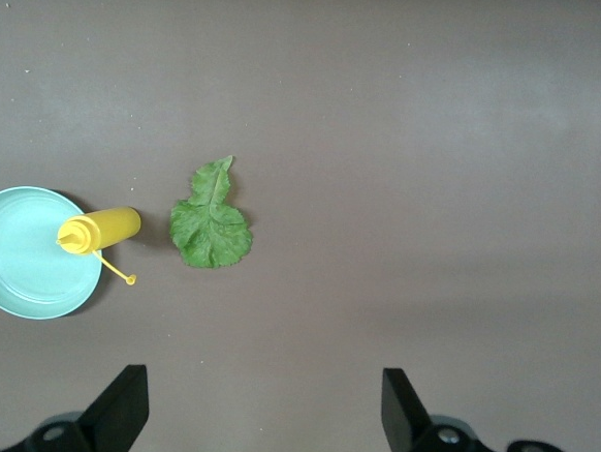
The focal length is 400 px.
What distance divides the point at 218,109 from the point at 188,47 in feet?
0.31

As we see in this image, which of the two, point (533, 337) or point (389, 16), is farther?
point (533, 337)

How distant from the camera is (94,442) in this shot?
0.11 metres

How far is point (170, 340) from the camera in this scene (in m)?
0.63

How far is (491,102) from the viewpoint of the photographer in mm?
595

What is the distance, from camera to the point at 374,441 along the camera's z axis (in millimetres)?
665

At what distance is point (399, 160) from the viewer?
0.60m

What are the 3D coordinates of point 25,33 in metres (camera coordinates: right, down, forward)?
(-0.388, -0.271, 0.557)

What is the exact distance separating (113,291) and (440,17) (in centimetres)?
63.5

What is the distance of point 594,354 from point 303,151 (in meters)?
0.58

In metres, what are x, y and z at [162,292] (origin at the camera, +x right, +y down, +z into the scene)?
(-0.214, 0.103, 0.616)

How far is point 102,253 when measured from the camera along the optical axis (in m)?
0.60

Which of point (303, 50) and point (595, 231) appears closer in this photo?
point (303, 50)

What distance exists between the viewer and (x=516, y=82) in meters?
0.59

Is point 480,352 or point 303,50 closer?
point 303,50

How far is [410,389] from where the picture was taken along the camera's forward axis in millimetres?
130

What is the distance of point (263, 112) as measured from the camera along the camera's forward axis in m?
0.58

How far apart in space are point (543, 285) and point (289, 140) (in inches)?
18.24

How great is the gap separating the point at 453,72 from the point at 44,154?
612 millimetres

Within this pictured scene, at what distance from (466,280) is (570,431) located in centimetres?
33.1

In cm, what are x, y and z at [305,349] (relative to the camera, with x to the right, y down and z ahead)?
(0.7, 19.7, 63.7)
